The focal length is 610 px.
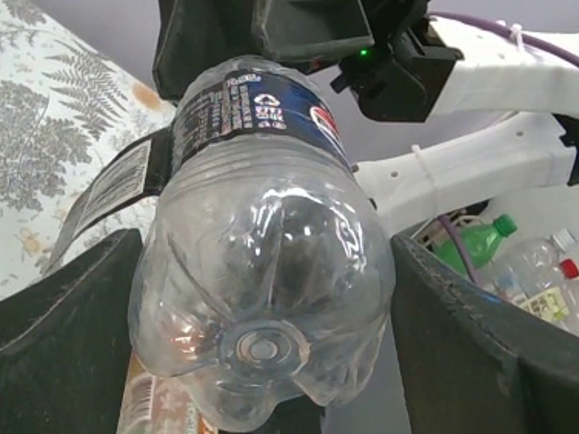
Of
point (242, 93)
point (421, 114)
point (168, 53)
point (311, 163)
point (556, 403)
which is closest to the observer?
point (556, 403)

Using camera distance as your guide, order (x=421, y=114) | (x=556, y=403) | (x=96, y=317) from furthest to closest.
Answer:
(x=421, y=114), (x=96, y=317), (x=556, y=403)

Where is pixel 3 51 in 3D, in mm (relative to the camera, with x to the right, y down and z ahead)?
(-274, -158, 556)

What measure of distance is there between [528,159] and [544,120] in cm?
4.1

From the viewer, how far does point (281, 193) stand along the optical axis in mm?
121

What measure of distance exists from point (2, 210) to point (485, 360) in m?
0.432

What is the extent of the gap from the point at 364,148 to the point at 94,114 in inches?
16.39

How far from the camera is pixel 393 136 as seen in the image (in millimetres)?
871

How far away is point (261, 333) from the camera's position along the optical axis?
12.2 centimetres

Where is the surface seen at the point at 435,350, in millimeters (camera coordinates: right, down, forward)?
(25, 23, 107)

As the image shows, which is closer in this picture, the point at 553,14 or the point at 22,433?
the point at 22,433

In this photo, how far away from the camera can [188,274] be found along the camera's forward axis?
0.119 meters

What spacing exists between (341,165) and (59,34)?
0.601 meters

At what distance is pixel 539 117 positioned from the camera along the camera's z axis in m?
0.539

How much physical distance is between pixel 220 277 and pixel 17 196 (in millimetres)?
397

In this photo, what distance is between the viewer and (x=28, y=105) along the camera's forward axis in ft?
1.756

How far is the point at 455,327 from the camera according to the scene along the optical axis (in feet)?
0.311

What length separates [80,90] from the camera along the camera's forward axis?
1.999 ft

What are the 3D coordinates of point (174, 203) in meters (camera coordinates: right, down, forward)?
(-0.024, -0.003, 0.126)

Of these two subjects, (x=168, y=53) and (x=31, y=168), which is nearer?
(x=168, y=53)

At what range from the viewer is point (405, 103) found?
0.406 meters

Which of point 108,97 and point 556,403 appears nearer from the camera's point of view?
point 556,403
